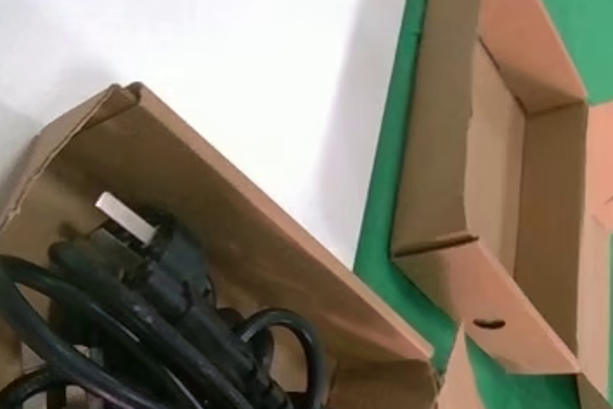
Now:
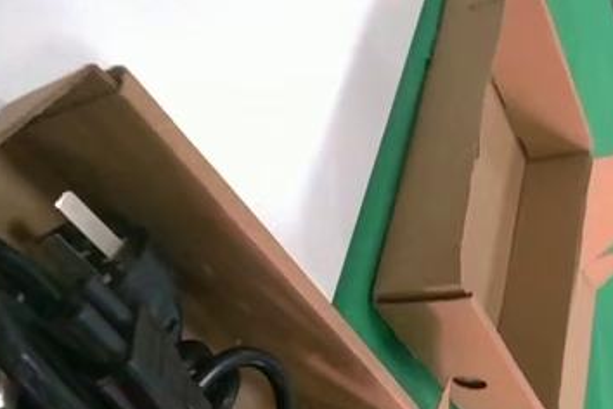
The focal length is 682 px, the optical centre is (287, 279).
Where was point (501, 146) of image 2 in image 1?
[498, 106]
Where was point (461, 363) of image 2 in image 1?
[476, 304]
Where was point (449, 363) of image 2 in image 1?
[465, 305]
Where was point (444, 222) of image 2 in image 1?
[446, 178]
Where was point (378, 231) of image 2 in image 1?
[389, 194]
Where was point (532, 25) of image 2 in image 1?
out of view
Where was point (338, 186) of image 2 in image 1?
[348, 157]
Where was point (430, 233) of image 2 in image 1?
[435, 189]
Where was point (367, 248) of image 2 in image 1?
[381, 210]
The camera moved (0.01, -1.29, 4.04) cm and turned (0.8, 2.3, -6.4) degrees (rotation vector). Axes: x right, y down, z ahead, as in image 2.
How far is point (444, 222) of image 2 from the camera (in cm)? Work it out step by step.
Same point in image 1: (446, 178)
Lens distortion: small
Without the rotation = (446, 178) rotated by (-0.8, -2.3, 6.4) degrees = (427, 205)
Parallax in x = 427 − 444 = -17 px
Pixels from centre = 427 − 287 = 140 px
Depth = (focal length × move right − pixels from centre × move ahead) ÷ parallax = (682 × 0.01 − 140 × 4.04) ÷ (-17) = (6.82 − 565.6) ÷ (-17) = -558.78 ÷ (-17) = 32.9 cm
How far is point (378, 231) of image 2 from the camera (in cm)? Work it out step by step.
Same point in image 1: (389, 194)
Lens distortion: small
Without the rotation = (389, 194) rotated by (-0.8, -2.3, 6.4) degrees = (369, 214)
Parallax in y = 214 − 231 = -17 px
Pixels from centre = 214 − 279 = -65 px
Depth = (focal length × move down − pixels from centre × move ahead) ÷ parallax = (682 × (-1.29) − (-65) × 4.04) ÷ (-17) = (-879.78 − (-262.6)) ÷ (-17) = -617.18 ÷ (-17) = 36.3 cm
